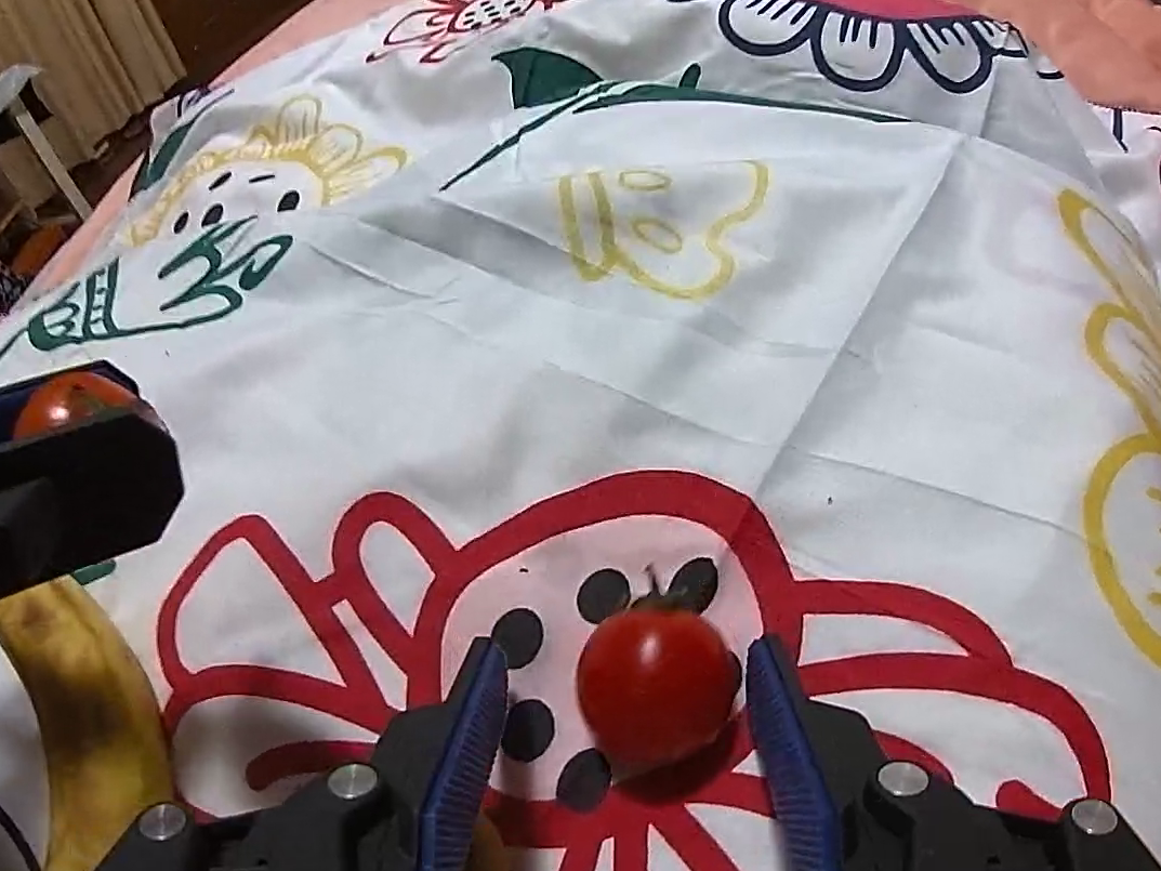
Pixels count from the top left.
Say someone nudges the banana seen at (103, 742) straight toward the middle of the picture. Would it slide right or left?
right

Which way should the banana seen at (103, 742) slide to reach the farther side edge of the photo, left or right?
right

